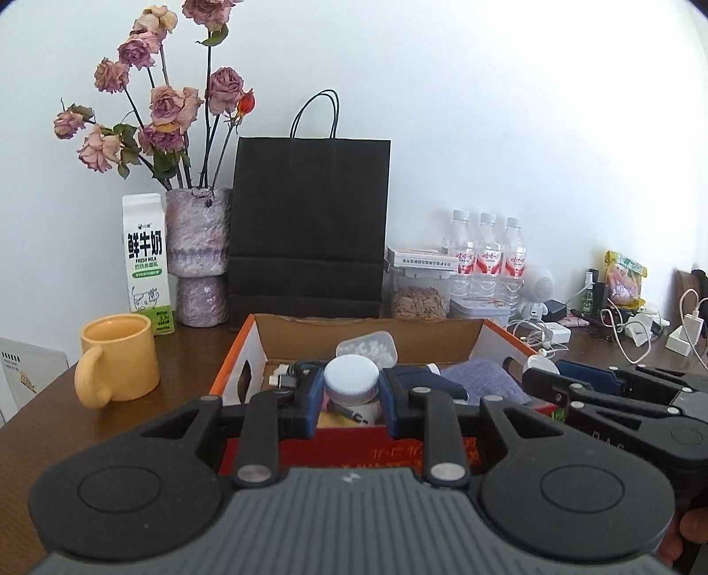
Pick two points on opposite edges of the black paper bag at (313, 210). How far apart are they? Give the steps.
Physical span ≈ 25.1 cm
Opposite edges: (231, 206), (386, 214)
Apparent span = √((386 − 231)² + (214 − 206)²) = 155 px
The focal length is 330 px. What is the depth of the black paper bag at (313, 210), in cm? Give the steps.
Distance = focal length × physical span ÷ apparent span = 330 × 25.1 ÷ 155 = 53.4 cm
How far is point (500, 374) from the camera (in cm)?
33.6
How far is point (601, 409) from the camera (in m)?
0.117
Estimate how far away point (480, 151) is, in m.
0.609
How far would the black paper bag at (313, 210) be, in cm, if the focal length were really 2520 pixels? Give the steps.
Distance = focal length × physical span ÷ apparent span = 2520 × 25.1 ÷ 155 = 408.1 cm
